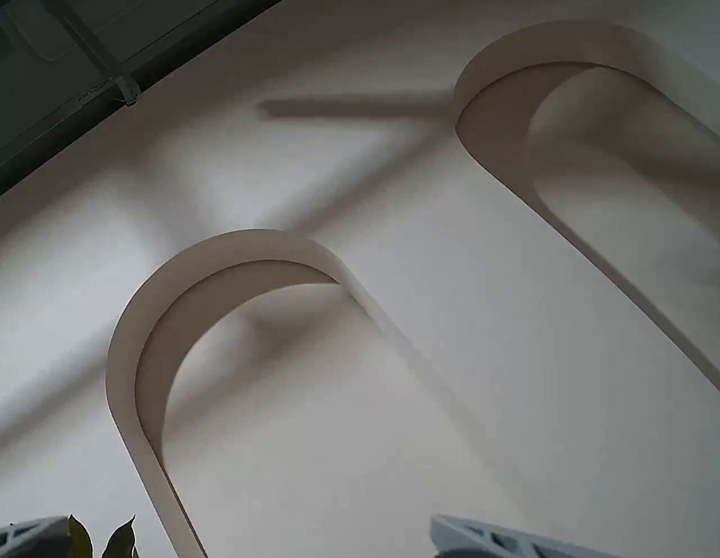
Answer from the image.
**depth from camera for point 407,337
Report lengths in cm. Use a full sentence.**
The camera's distance to point 407,337 comes out to 145 centimeters.

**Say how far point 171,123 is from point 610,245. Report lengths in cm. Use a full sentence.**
A straight line from point 171,123 to point 610,245 would be 153 centimeters long.

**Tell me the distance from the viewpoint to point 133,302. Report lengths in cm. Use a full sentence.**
Relative to the camera, point 133,302 sits at a depth of 164 centimeters.

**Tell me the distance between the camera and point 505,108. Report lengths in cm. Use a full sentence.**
The camera's distance to point 505,108 comes out to 204 centimeters.

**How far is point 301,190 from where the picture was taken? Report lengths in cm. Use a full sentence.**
The estimated depth of point 301,190 from the camera is 174 centimeters.

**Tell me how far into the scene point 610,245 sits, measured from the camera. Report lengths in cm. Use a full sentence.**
Looking through the camera, point 610,245 is about 171 centimeters away.

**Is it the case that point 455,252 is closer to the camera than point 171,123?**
Yes.

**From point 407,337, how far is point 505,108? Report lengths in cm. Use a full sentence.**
The direct distance between point 407,337 and point 505,108 works out to 102 centimeters.

